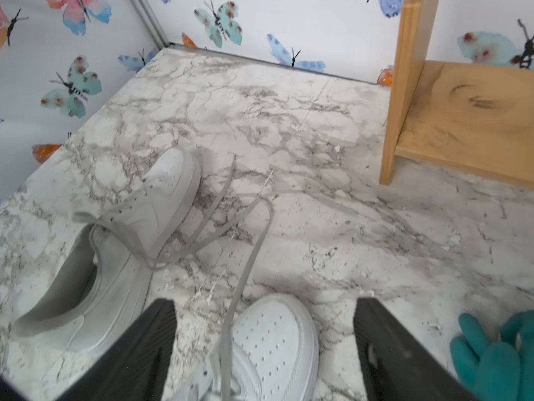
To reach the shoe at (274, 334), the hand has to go right.
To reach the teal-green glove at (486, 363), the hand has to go right.
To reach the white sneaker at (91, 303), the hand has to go left.
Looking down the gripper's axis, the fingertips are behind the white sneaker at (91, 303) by twelve centimetres.
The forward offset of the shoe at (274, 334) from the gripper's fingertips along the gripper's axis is nine centimetres.
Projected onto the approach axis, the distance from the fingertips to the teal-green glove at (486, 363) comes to six centimetres.
